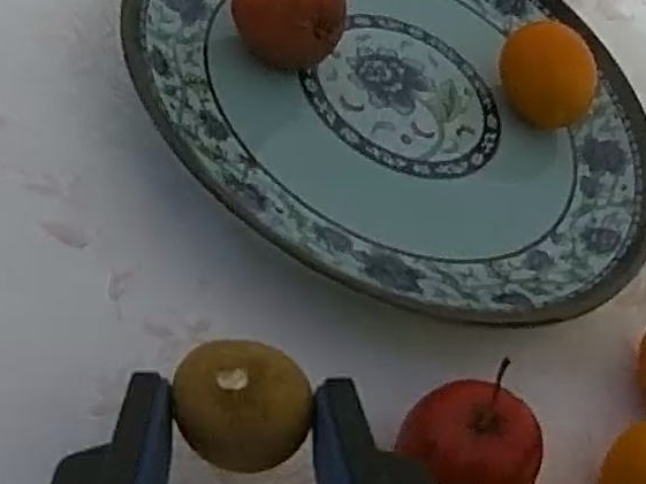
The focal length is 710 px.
Of the red apple at [478, 438] or the small brownish-green round fruit at [241, 397], which would a left-moving sweep hit last? Answer: the small brownish-green round fruit
Shifting my gaze from the red apple at [478, 438] to the small brownish-green round fruit at [241, 397] in this shot, do my eyes move right or left? Answer: left
